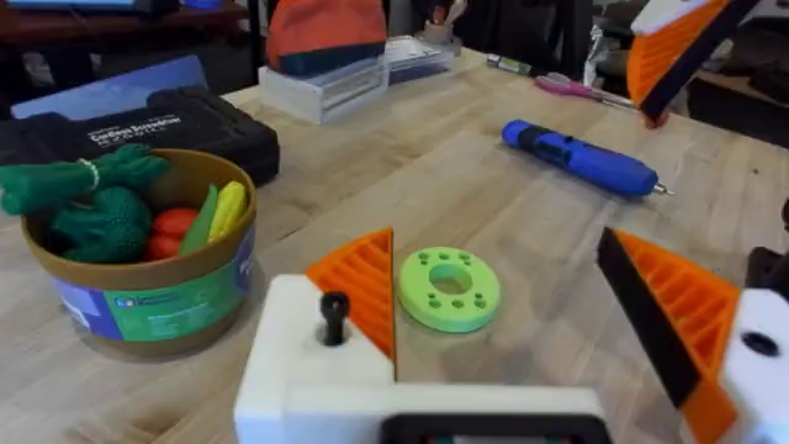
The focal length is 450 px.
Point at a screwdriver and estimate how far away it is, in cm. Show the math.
Pixel: (580, 158)
Opposite edges: (502, 130), (669, 193)
Size in pixels = √((669 - 502)² + (193 - 130)²) = 178 px
Physical size ≈ 23.2 cm
Distance from the camera = focal length · physical size / size in pixels = 450 · 23.2 / 178 = 58.7 cm
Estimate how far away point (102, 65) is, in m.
1.537
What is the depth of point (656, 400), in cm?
33.5
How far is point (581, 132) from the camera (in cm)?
71.8
